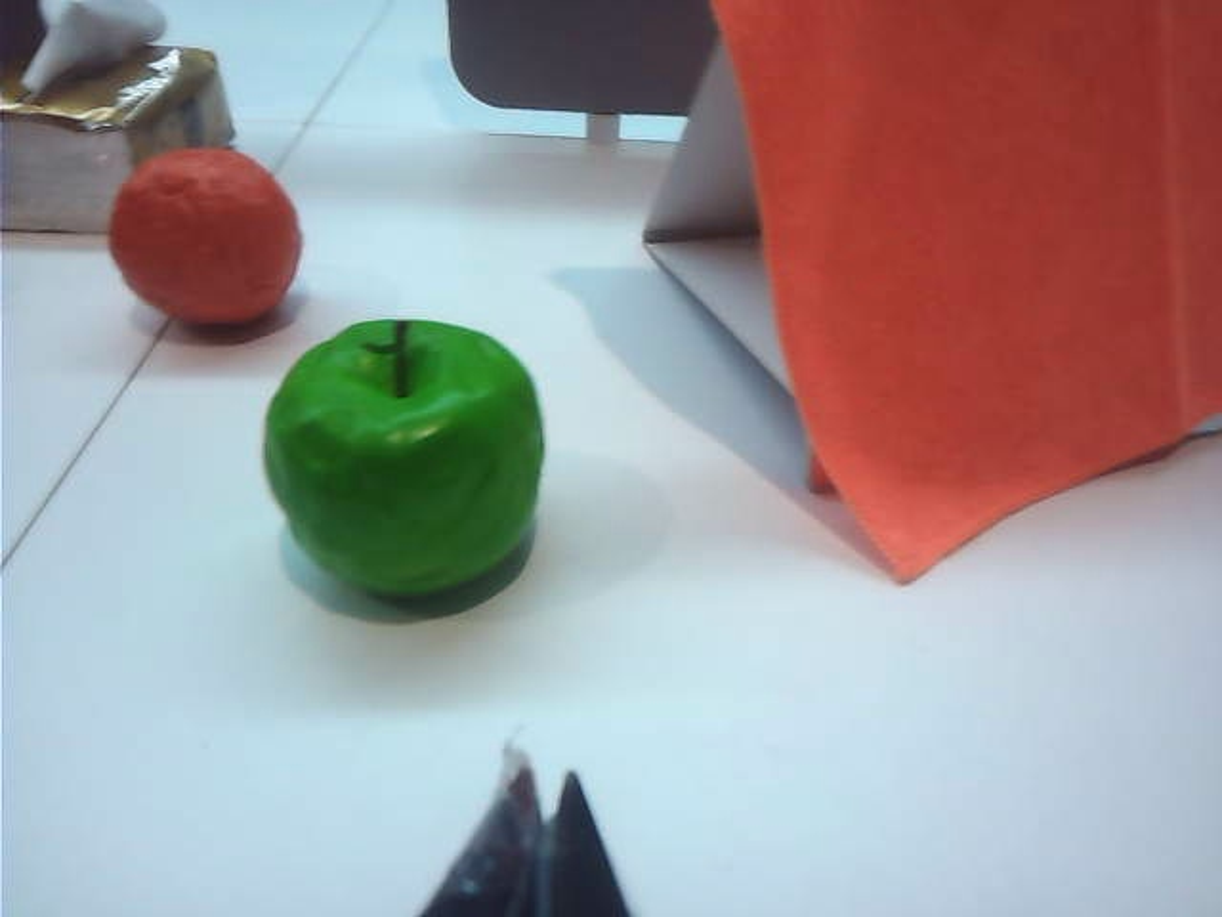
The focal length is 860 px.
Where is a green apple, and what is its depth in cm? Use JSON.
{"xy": [405, 453], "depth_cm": 22.7}
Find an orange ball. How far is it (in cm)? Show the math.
Pixel: (203, 234)
Opposite edges: (204, 148), (204, 325)
Size in pixels = 325 - 148 = 177 px
Physical size ≈ 7.1 cm
Depth = focal length × physical size / size in pixels = 860 × 7.1 / 177 = 34.5 cm
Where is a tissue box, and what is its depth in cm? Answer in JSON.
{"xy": [105, 125], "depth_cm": 41.4}
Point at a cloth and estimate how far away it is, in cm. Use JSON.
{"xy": [972, 249], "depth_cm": 28.9}
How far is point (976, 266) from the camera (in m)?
0.292
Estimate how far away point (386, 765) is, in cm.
22.3
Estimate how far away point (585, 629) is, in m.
0.261
